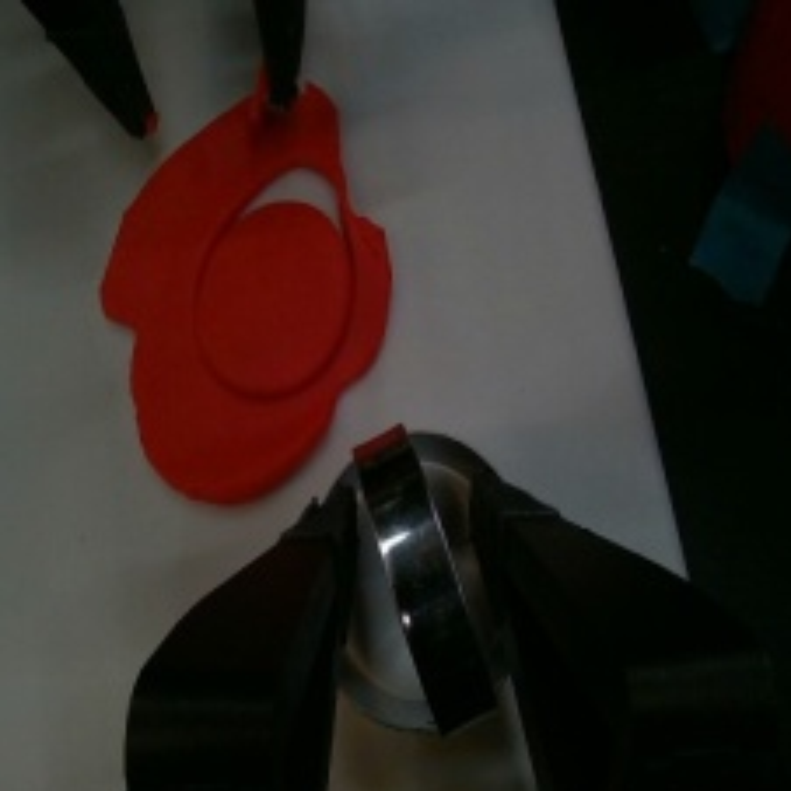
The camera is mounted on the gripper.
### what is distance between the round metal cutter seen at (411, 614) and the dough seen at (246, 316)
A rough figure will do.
0.09 metres

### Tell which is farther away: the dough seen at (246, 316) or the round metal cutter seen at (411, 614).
the dough

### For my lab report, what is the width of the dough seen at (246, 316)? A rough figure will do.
0.08 metres

